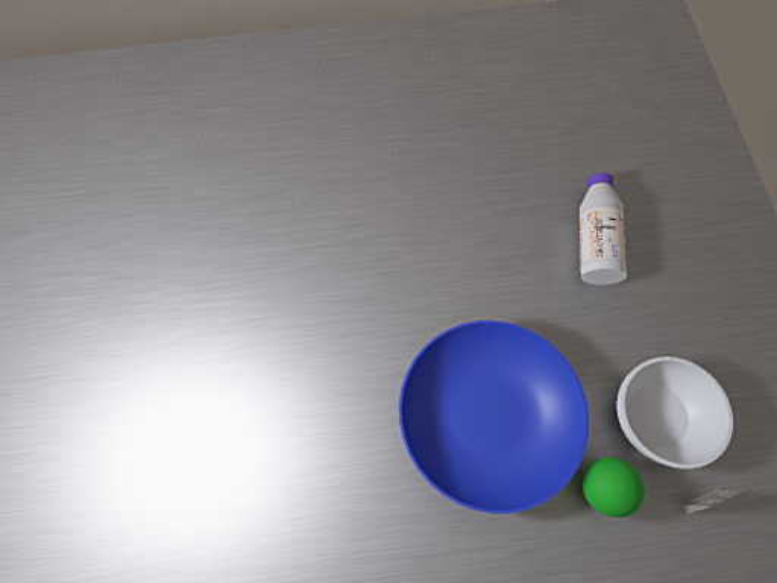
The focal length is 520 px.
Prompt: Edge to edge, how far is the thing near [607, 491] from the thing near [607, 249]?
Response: 20 centimetres

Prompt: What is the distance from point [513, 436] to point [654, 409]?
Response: 16 centimetres

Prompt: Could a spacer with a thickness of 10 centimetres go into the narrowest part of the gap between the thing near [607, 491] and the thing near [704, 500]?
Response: no

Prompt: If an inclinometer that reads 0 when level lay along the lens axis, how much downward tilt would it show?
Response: 70°

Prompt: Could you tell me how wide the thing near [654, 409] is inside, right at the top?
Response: 10 centimetres

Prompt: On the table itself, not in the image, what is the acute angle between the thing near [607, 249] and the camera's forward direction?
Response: 8°

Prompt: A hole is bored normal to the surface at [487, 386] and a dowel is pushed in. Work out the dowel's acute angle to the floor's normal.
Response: 1°

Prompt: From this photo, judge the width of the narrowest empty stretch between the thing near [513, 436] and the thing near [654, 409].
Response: 3 centimetres

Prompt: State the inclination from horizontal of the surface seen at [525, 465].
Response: 33°

